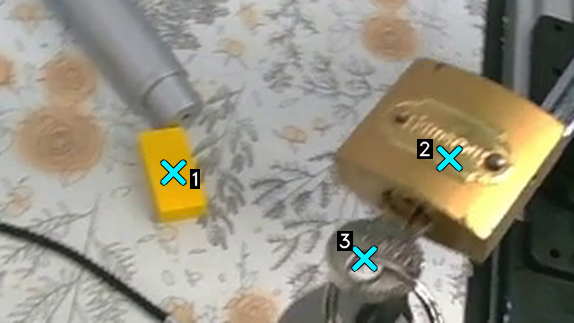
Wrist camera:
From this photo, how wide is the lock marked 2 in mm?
29 mm
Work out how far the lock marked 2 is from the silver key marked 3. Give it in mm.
21 mm
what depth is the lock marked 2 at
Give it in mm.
135 mm
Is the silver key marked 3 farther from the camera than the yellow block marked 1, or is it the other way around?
the yellow block
